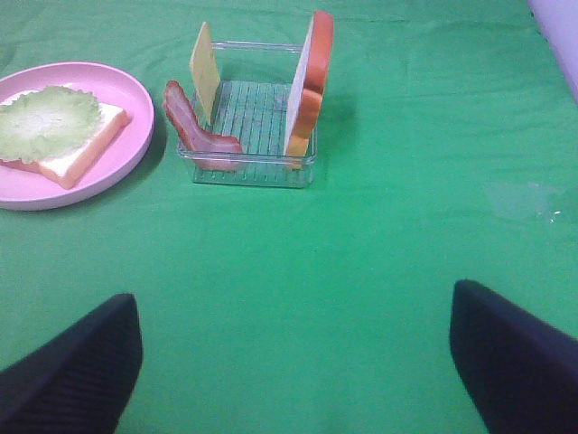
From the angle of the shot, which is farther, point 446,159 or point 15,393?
point 446,159

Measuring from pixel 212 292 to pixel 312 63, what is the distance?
20.7 cm

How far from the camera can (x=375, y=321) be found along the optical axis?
1.222 ft

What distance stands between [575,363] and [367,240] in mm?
346

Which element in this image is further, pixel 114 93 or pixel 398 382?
pixel 114 93

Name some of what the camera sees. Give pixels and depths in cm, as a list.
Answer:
- plate (136, 136): 48.8 cm
- cheese (205, 68): 51.4 cm
- upright bread (307, 86): 37.7 cm
- bacon (194, 131): 45.0 cm

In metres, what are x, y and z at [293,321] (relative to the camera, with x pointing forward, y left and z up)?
(0.370, -0.003, -0.099)

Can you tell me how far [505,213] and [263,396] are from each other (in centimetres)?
29.0

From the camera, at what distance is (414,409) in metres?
0.331

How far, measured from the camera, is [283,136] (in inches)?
20.03

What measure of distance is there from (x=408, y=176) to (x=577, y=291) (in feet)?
0.592

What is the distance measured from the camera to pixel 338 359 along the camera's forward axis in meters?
0.352

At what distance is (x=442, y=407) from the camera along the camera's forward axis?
332mm

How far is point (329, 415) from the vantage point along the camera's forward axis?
12.85 inches

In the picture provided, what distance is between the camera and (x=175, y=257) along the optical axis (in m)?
0.405

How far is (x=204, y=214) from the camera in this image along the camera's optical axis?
17.16 inches

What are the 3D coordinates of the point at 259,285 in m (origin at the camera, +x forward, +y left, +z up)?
(0.390, 0.026, -0.073)

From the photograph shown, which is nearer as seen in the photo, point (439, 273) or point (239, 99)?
point (439, 273)
